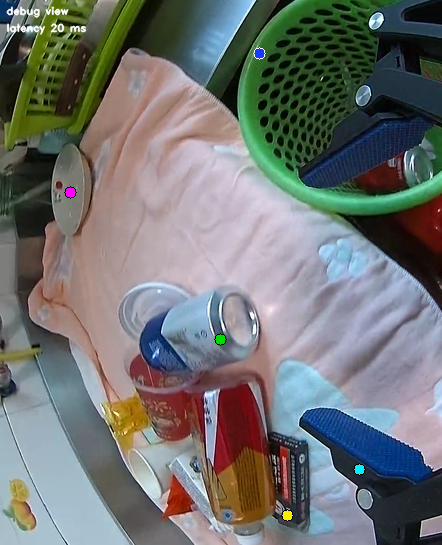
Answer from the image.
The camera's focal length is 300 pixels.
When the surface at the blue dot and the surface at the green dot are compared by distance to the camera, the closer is the surface at the green dot.
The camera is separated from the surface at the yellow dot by 9.5 inches.
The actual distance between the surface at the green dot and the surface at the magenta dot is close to 19.7 inches.
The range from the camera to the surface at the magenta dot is 21.9 inches.
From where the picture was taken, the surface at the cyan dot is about 2.7 inches away.
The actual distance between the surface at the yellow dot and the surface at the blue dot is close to 20.5 inches.
